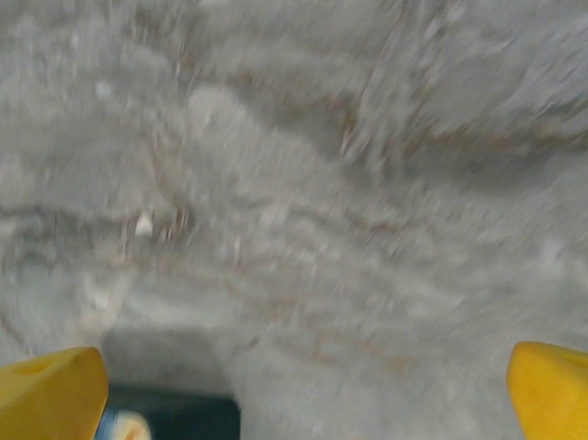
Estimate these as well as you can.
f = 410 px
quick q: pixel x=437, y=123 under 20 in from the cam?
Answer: Yes
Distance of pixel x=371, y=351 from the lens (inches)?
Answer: 9.4 in
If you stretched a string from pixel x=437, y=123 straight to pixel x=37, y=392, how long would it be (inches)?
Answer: 9.3 in
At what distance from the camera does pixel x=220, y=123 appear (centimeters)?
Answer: 34.0 cm
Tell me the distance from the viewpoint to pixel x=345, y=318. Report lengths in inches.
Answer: 9.9 in
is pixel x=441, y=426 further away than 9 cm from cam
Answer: Yes
